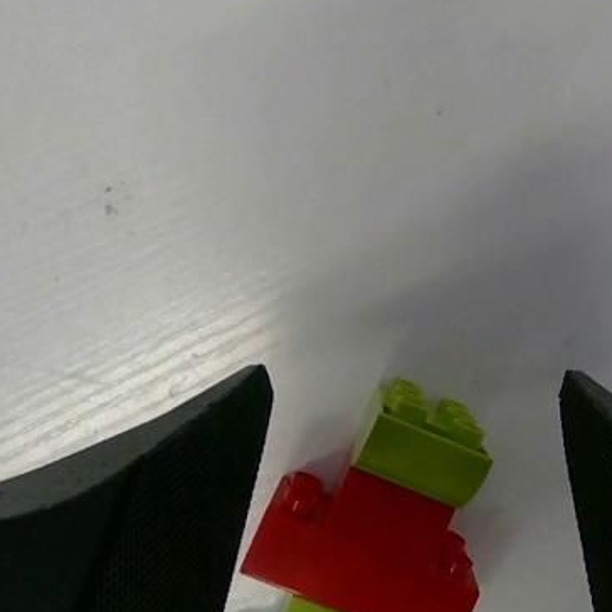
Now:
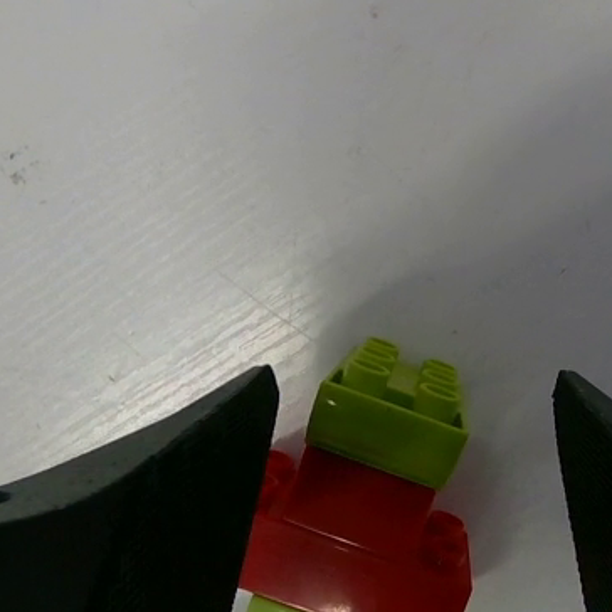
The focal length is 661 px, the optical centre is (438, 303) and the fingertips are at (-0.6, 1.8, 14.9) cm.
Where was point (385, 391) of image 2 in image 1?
[424, 423]
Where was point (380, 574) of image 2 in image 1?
[404, 579]
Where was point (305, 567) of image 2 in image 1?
[341, 572]
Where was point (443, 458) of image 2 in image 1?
[468, 480]
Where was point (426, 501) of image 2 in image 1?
[447, 517]
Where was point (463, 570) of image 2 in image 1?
[471, 578]
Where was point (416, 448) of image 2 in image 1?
[446, 471]
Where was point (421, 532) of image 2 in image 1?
[438, 544]
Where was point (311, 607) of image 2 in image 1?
[344, 607]
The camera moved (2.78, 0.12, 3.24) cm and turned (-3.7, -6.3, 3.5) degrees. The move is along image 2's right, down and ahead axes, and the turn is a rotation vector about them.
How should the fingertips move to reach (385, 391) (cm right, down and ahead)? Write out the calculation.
In image 1: (424, 423)
Lens distortion: small
Without the rotation = (424, 423) rotated by (3.7, 6.3, -3.5) degrees = (503, 378)
Shift in x = 503 - 385 = 118 px
Pixels from centre = 503 - 438 = 65 px
Depth = (focal length · move right - pixels from centre · move ahead) / shift = (661 · 2.78 - 65 · 3.24) / 118 = (1837.58 - 210.6) / 118 = 1626.98 / 118 = 13.8 cm
Right of the camera = (x - centre x) · depth / focal length = (385 - 438) · 13.8 / 661 = -1.1 cm
Down from the camera = (y - centre y) · depth / focal length = (391 - 303) · 13.8 / 661 = 1.8 cm
Offset = (right, down, depth) - fingertips = (-1.1, 1.8, 13.8) - (-0.6, 1.8, 14.9) = (-0.5, 0.0, -1.1) cm
Between the fingers? yes
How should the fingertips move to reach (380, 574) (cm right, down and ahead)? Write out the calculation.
In image 1: (404, 579)
Lens distortion: small
Without the rotation = (404, 579) rotated by (3.7, 6.3, -3.5) degrees = (492, 530)
Shift in x = 492 - 380 = 112 px
Pixels from centre = 492 - 438 = 54 px
Depth = (focal length · move right - pixels from centre · move ahead) / shift = (661 · 2.78 - 54 · 3.24) / 112 = (1837.58 - 174.96) / 112 = 1662.62 / 112 = 14.8 cm
Right of the camera = (x - centre x) · depth / focal length = (380 - 438) · 14.8 / 661 = -1.3 cm
Down from the camera = (y - centre y) · depth / focal length = (574 - 303) · 14.8 / 661 = 6.1 cm
Offset = (right, down, depth) - fingertips = (-1.3, 6.1, 14.8) - (-0.6, 1.8, 14.9) = (-0.7, 4.3, -0.1) cm
Between the fingers? no
